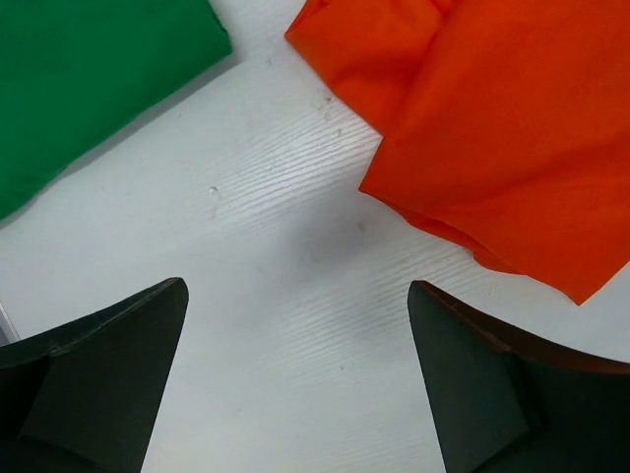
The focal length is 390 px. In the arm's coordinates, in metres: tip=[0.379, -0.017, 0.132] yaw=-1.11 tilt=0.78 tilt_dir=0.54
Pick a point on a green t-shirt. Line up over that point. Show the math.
Green t-shirt: pixel (89, 79)
Spot straight below the gripper: (316, 250)
Offset right in the picture ≈ -0.137 m
Offset up in the picture ≈ 0.107 m
Picture right, in the arm's axes = (cos(yaw), sin(yaw)) = (cos(-1.11), sin(-1.11)) = (0.445, -0.896)
Picture up, in the arm's axes = (-sin(yaw), cos(yaw)) = (0.896, 0.445)
Move = offset right × picture right + offset up × picture up = -0.137 × (0.445, -0.896) + 0.107 × (0.896, 0.445) = (0.035, 0.170) m
Target = tip + move = (0.379, -0.017) + (0.035, 0.170) = (0.414, 0.153) m
Distance to move = √(0.035² + 0.170²) = 0.174 m
Already lined up (within 0.02 m)? 0.174 ≥ 0.02, so no
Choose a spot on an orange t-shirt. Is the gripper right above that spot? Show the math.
Orange t-shirt: pixel (502, 128)
Spot straight below the gripper: (316, 250)
Offset right in the picture ≈ 0.101 m
Offset up in the picture ≈ 0.073 m
Picture right, in the arm's axes = (cos(yaw), sin(yaw)) = (cos(-1.11), sin(-1.11)) = (0.445, -0.896)
Picture up, in the arm's axes = (-sin(yaw), cos(yaw)) = (0.896, 0.445)
Move = offset right × picture right + offset up × picture up = 0.101 × (0.445, -0.896) + 0.073 × (0.896, 0.445) = (0.110, -0.058) m
Target = tip + move = (0.379, -0.017) + (0.110, -0.058) = (0.489, -0.075) m
Distance to move = √(0.110² + (-0.058)²) = 0.124 m
Lined up (within 0.02 m)? 0.124 ≥ 0.02, so no
